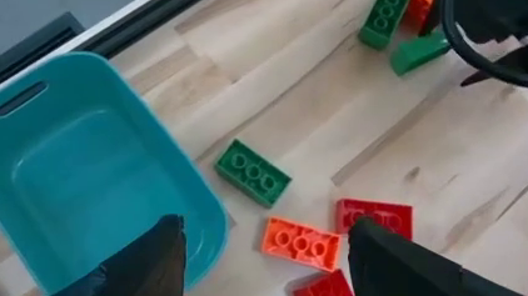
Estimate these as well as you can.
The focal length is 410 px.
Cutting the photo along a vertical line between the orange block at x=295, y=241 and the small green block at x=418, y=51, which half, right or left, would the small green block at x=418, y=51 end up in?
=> Right
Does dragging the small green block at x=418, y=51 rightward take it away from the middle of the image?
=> Yes
